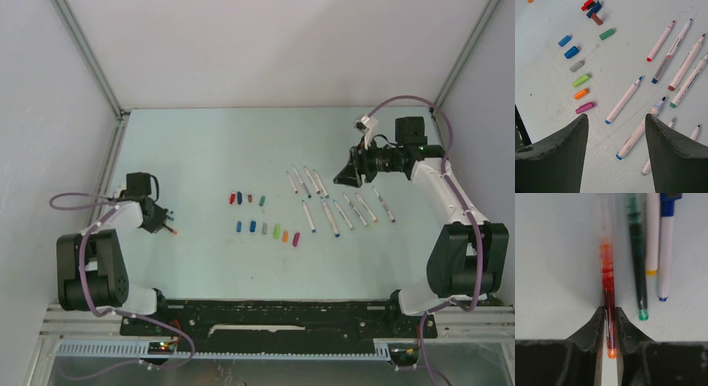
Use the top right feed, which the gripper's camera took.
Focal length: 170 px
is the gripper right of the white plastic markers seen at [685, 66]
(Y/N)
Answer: N
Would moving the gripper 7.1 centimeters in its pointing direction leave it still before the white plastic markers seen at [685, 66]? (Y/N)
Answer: Y
